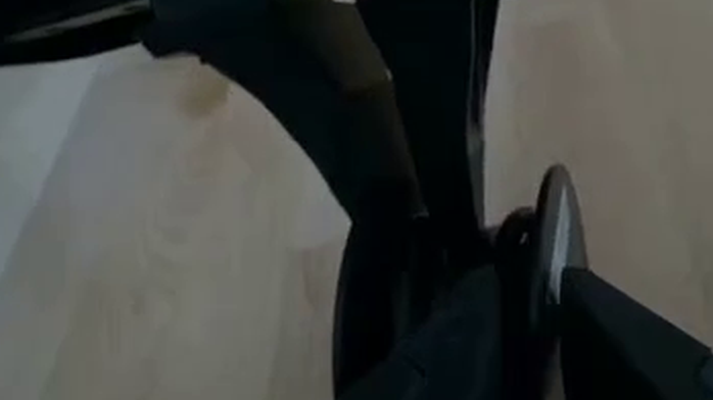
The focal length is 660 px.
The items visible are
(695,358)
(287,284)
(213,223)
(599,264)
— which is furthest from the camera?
(213,223)

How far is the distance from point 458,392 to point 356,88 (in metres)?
0.077

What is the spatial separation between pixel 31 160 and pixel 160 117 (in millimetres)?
66

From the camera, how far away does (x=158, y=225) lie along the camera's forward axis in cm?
27.5

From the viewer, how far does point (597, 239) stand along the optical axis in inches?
7.68

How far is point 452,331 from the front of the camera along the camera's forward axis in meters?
0.080

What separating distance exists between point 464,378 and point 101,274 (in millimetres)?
226

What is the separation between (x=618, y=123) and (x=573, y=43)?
0.049m

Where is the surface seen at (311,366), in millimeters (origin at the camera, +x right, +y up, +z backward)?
(-13, -50, -208)

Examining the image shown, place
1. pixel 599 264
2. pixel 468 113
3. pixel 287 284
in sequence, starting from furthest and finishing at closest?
pixel 287 284 > pixel 599 264 > pixel 468 113

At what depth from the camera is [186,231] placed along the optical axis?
0.267 metres

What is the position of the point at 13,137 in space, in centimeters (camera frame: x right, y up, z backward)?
(-16.5, 3.1, -35.7)

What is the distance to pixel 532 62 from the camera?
25.4 centimetres

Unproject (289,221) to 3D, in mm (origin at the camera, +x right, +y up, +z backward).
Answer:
(-23, -8, -249)

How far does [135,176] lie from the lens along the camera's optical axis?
0.301 metres

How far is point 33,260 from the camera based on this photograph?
0.289 metres

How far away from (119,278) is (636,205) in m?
0.187

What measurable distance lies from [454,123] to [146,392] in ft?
0.496

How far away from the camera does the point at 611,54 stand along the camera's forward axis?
241 millimetres

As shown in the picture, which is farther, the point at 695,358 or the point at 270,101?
the point at 270,101

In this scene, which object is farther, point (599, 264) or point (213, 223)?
point (213, 223)

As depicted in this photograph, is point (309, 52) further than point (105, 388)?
No

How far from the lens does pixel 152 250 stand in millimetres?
268
